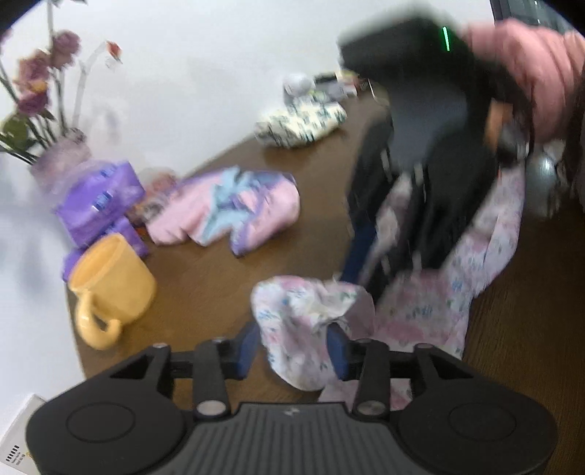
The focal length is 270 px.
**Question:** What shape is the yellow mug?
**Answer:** Roughly cylindrical, with a looped handle

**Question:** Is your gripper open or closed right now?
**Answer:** My gripper is open, with its black fingers spread apart at the bottom of the view.

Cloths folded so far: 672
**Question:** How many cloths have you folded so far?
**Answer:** I have folded 672 cloths so far.

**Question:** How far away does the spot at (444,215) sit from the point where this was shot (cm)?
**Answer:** about 12.9 centimeters

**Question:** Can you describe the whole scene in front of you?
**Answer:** I see a brown tabletop with crumpled, patterned cloths on it, along with a yellow mug and some dried-looking flowers on the left. A second black robotic gripper reaches in from the upper right towards a pale floral cloth. My own black gripper is at the bottom of the view.

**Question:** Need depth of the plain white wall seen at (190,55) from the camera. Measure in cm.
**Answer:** about 49.6 centimeters

